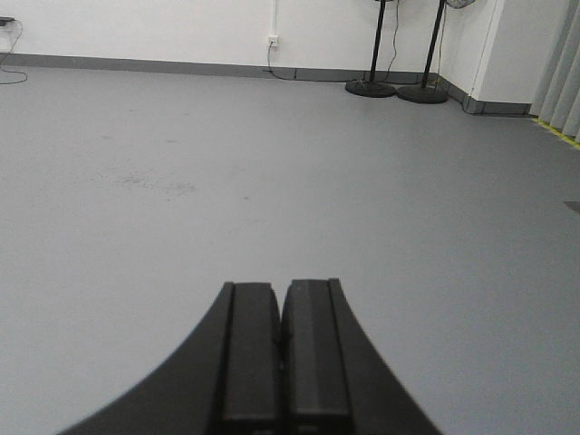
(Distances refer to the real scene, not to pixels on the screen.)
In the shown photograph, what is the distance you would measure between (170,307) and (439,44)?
119.87 inches

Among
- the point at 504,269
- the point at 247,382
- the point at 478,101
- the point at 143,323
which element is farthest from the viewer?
the point at 478,101

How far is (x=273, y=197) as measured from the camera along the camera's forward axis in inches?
76.07

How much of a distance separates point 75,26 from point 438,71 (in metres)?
2.813

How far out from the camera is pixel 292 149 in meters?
2.390

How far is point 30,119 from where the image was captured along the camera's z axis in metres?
2.565

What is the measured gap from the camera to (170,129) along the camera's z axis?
2.549m

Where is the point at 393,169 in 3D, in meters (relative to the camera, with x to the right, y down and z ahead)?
(0.579, -0.141, 2.238)

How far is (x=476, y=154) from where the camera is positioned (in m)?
2.454

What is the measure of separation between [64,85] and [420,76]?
8.789ft

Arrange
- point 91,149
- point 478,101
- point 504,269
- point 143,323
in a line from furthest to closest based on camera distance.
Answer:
point 478,101 > point 91,149 > point 504,269 > point 143,323

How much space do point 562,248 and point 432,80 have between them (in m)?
2.217

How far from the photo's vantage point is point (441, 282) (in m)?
1.500

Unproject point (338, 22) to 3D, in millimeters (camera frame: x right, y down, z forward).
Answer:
(460, -1341, 3418)

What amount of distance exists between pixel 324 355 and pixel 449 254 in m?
1.661

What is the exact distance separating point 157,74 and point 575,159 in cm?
287.0

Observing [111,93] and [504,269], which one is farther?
[111,93]

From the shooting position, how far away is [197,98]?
3.055m

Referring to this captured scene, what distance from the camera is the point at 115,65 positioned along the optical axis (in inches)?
139.33

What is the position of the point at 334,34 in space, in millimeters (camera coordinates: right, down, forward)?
(439, -1262, 3466)

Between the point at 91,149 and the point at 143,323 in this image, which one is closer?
the point at 143,323

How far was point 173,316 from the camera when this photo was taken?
1.300m

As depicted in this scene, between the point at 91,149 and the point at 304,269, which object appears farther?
the point at 91,149
